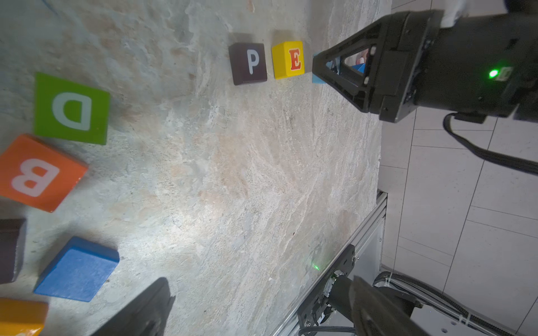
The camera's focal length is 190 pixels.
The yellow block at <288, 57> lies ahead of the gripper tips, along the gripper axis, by 14.9cm.
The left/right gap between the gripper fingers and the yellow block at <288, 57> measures 2.7cm right.
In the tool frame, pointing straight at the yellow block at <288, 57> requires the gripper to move up.
